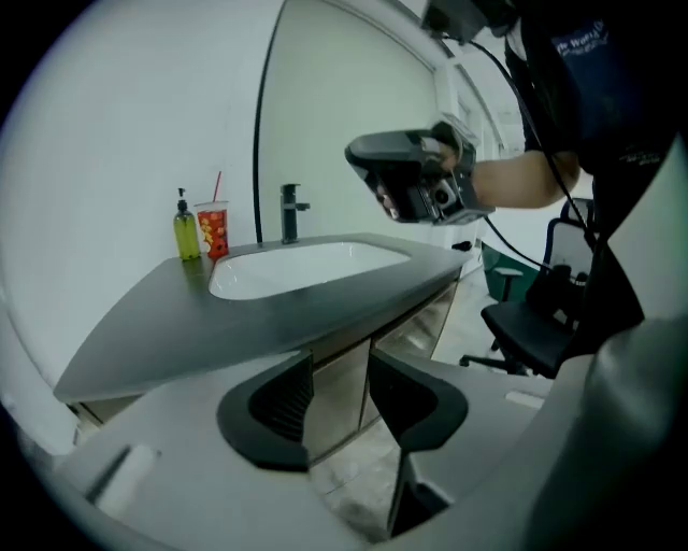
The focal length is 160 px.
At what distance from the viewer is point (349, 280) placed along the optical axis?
9.56 inches

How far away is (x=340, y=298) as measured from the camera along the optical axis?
19.3cm

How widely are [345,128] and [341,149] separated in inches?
5.00

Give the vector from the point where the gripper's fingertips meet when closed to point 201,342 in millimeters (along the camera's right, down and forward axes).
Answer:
(-132, 8, 2)

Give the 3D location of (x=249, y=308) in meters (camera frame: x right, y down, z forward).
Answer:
(-0.101, 0.039, 0.165)

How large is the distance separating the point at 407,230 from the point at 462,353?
1.096 m

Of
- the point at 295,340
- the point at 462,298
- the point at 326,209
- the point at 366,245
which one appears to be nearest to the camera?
the point at 295,340

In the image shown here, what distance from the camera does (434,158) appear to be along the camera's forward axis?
0.139 m

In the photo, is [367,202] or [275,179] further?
[367,202]

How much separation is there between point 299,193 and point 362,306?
2.172 ft

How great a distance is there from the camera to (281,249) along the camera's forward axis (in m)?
0.448

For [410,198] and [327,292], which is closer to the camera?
[410,198]

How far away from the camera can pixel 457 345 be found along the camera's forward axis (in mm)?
1150

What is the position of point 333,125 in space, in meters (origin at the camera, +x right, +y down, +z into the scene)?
(-0.036, -0.729, 0.638)

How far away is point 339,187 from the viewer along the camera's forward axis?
0.766 metres

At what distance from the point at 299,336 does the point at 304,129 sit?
839mm

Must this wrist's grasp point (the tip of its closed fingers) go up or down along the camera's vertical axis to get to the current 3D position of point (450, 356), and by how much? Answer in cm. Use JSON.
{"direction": "down", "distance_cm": 59.8}

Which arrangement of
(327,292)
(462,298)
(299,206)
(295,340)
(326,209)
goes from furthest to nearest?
(462,298)
(326,209)
(299,206)
(327,292)
(295,340)

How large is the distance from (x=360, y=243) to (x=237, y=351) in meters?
0.480

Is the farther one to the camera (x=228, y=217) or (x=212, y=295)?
(x=228, y=217)

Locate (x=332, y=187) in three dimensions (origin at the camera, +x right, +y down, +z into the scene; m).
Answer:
(-0.041, -0.422, 0.747)

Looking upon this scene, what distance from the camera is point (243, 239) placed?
1.655 ft

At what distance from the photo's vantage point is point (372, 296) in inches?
7.86

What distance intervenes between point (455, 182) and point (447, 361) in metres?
1.343

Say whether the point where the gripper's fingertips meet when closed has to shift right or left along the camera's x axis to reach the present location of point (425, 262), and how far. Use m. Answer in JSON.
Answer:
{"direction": "right", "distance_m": 0.181}

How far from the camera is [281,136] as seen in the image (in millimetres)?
541

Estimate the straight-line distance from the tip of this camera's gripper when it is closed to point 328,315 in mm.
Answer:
56
